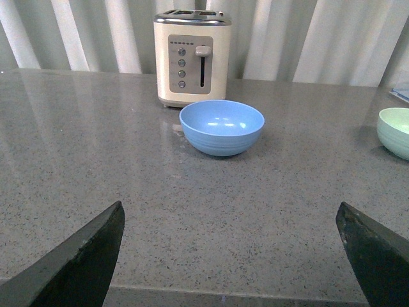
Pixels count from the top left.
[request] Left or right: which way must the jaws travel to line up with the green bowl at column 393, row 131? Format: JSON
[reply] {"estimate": "right"}
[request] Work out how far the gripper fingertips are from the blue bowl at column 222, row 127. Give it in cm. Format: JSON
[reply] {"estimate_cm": 37.2}
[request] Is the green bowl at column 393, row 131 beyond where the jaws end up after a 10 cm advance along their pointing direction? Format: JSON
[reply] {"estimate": true}
